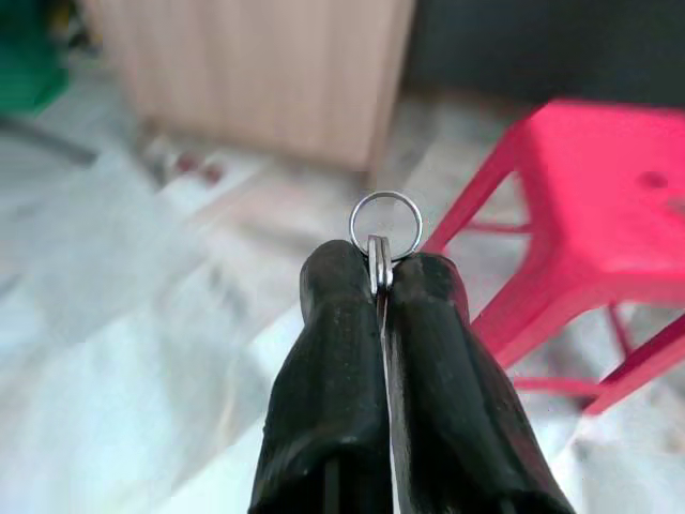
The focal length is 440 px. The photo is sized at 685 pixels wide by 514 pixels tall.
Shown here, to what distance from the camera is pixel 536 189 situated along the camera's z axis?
519 millimetres

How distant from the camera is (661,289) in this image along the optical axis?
0.46 m

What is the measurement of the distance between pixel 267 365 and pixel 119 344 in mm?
284

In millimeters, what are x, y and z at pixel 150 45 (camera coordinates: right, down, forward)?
(-382, -406, 839)

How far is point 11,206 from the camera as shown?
3.111 feet

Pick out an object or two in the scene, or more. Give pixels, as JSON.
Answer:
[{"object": "silver key ring", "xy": [385, 225]}]

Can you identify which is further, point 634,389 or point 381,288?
point 634,389

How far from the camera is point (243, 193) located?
101.7 cm

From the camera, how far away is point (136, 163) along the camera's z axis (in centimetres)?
103.9

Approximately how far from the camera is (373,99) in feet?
2.69

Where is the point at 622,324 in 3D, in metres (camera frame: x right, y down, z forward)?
(0.472, 0.121, 0.742)

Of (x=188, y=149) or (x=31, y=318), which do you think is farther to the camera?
(x=188, y=149)

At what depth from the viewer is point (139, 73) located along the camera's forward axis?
2.931 feet

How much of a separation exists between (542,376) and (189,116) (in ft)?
3.01

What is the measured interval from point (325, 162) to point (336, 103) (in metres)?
0.18

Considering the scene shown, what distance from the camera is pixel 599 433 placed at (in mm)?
799

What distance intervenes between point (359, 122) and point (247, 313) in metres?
0.44

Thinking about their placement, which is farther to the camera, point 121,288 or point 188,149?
point 188,149
